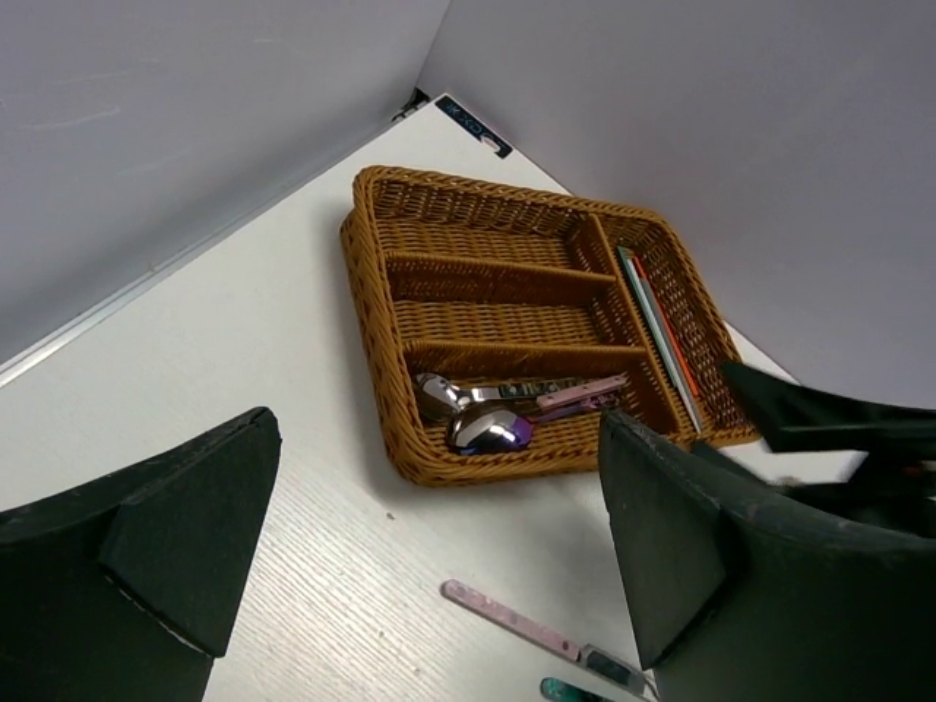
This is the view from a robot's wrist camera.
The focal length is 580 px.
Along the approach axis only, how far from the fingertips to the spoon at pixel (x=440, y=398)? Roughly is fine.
18 centimeters
